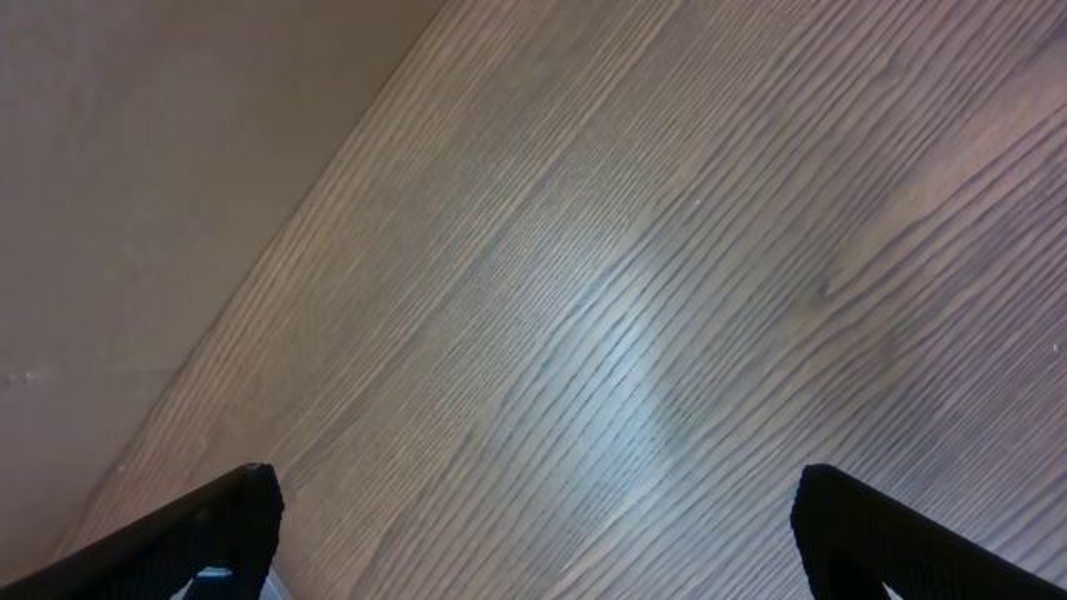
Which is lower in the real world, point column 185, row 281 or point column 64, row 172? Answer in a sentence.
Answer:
The one that's lower is point column 185, row 281.
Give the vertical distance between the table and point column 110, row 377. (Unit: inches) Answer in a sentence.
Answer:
Point column 110, row 377 is 2.5in above the table.
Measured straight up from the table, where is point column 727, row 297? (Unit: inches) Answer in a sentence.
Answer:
Relative to the table, the height of point column 727, row 297 is 0.0in.
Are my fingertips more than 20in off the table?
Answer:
No
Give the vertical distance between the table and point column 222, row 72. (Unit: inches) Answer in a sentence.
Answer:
Relative to the table, the height of point column 222, row 72 is 5.1in.
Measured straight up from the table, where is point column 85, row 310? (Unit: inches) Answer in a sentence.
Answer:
Relative to the table, the height of point column 85, row 310 is 4.6in.
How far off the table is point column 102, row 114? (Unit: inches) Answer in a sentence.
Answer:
Relative to the table, the height of point column 102, row 114 is 7.0in.
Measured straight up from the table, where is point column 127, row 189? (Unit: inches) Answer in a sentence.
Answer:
Measured up from the table, point column 127, row 189 is at 5.5in.
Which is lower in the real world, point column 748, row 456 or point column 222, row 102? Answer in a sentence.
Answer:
Of point column 748, row 456 and point column 222, row 102, point column 748, row 456 is lower.
